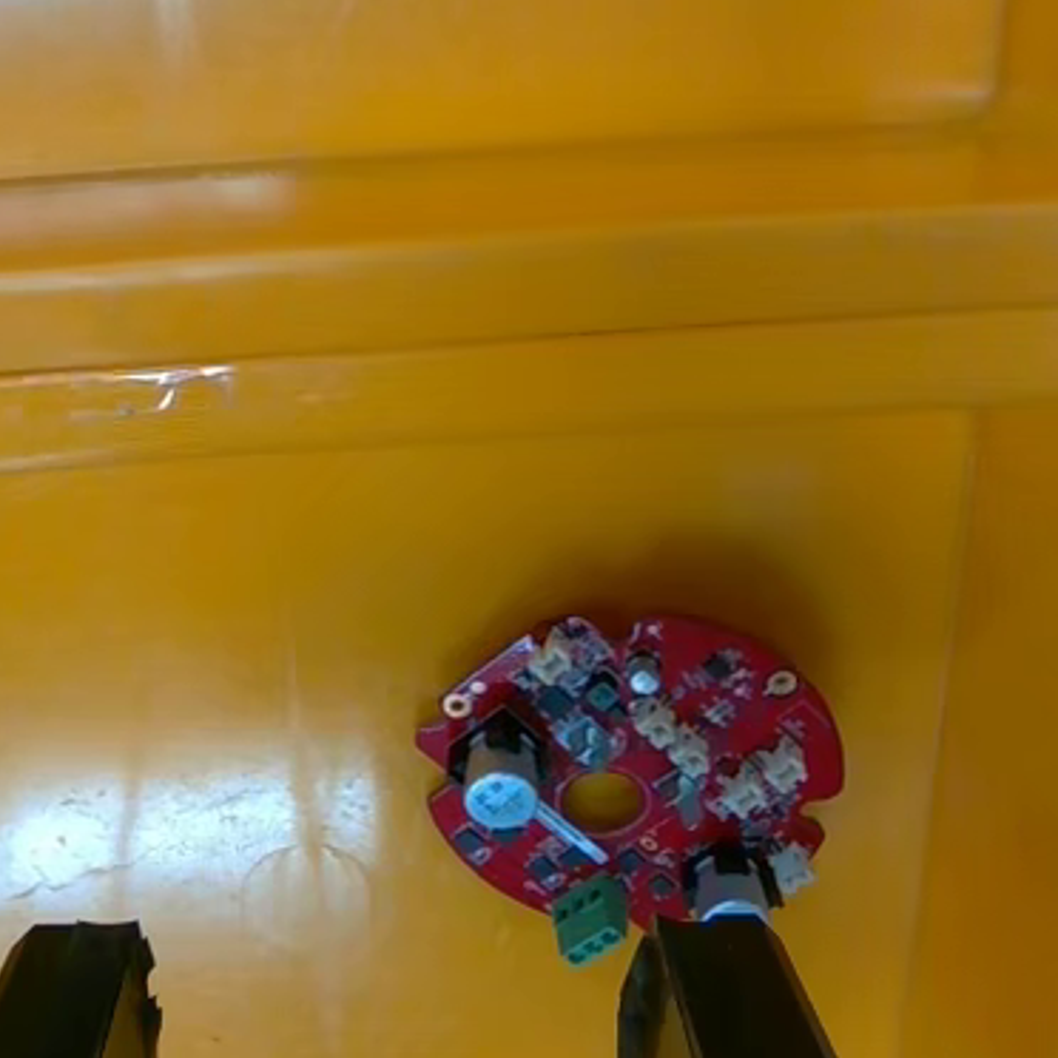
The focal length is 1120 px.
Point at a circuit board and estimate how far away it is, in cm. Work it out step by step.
Location: (689, 735)
Edge pixels: (449, 776), (844, 765)
Size in the image = sqrt((844 - 449)^2 + (776 - 765)^2) = 395 px
True size ≈ 8.7 cm
Distance = focal length * true size / size in the image = 1120 * 8.7 / 395 = 24.7 cm
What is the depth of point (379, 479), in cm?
23.2
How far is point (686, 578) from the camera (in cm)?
24.2
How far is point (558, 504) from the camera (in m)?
0.235
